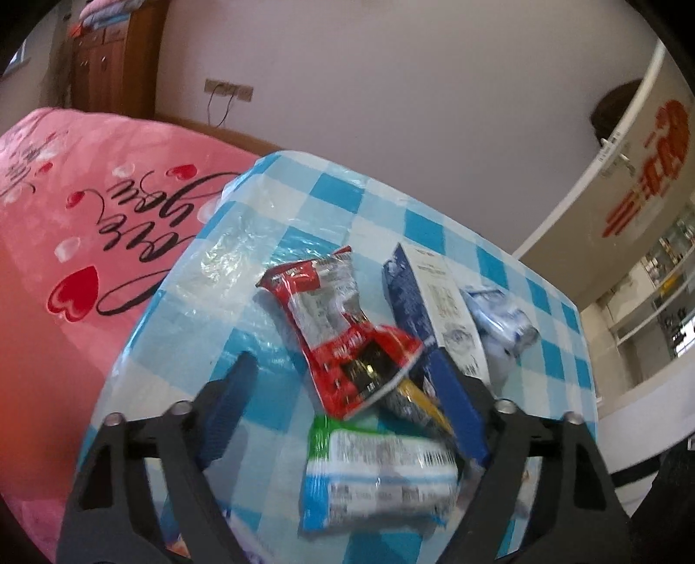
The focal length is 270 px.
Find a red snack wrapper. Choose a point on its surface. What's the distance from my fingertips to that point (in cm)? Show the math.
Where the fingertips would meet: pixel (343, 353), depth ≈ 13.1 cm
Red snack wrapper: pixel (358, 361), depth ≈ 17.0 cm
Ahead = object depth - fingertip depth = 17.0 - 13.1 = 3.9 cm
Right of the fingertips ≈ 1.0 cm
Down from the fingertips ≈ 1.6 cm
Distance = √(ahead² + right² + down²) = √(3.9² + 1.0² + 1.6²) = 4.3 cm
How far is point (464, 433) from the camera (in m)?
0.074
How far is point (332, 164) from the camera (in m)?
0.327
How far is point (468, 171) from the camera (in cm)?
114.1
